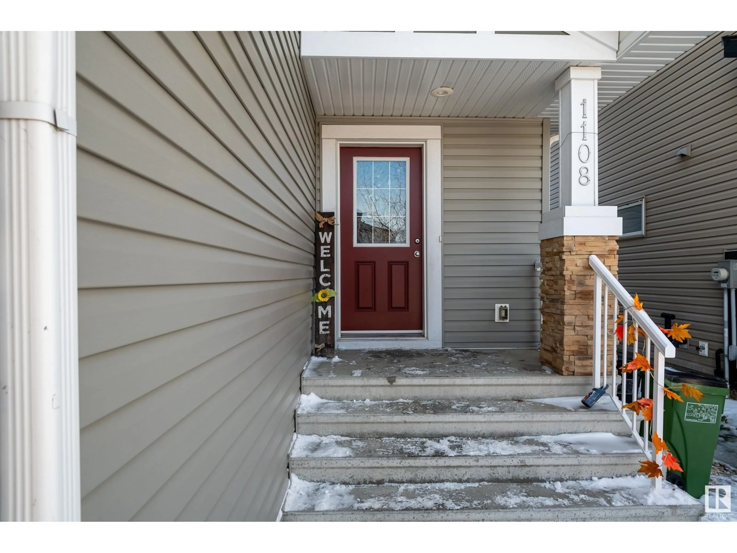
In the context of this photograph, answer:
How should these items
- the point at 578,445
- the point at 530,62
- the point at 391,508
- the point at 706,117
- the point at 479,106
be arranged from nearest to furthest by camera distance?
the point at 391,508 < the point at 578,445 < the point at 530,62 < the point at 479,106 < the point at 706,117

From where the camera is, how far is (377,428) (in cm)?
238

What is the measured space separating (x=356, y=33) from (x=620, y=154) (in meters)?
4.66

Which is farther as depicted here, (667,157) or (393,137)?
(667,157)

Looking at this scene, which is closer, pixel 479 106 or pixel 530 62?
pixel 530 62

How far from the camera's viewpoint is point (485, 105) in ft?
11.6

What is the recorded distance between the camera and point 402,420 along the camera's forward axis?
7.81 ft

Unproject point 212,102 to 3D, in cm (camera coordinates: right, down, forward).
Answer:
(-43, -48, 110)

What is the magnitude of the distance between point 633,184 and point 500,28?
200 inches

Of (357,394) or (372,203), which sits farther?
(372,203)

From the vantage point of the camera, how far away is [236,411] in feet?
4.21

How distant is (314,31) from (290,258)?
1419 millimetres

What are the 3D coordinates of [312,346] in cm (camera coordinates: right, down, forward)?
(-49, 62, 349)

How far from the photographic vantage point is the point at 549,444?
229 centimetres

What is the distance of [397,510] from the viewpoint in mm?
1876

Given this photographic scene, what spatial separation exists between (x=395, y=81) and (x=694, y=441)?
3.00 m

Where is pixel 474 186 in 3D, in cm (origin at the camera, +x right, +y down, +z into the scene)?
(104, -89, 388)

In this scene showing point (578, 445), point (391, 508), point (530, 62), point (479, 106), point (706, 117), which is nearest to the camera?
point (391, 508)

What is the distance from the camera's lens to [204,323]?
3.44 feet

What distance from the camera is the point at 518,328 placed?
12.7 ft

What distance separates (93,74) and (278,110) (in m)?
1.40

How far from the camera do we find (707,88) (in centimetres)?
420

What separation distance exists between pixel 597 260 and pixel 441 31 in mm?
1867
